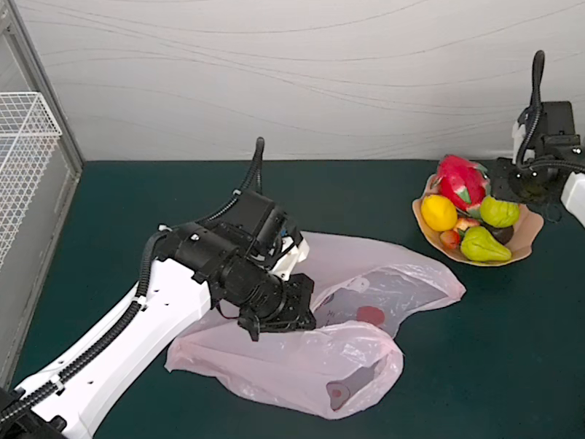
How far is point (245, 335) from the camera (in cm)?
63.6
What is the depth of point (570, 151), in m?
0.674
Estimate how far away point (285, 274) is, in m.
0.697
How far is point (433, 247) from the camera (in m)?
1.018
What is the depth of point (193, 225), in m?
0.588
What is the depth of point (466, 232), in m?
1.040
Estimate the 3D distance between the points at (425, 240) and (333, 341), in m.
0.378
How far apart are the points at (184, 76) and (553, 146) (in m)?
0.732
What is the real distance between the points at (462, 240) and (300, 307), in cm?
47.8
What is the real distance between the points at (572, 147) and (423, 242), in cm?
39.4
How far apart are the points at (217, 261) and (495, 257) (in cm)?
65.0
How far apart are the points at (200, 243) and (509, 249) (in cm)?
67.8
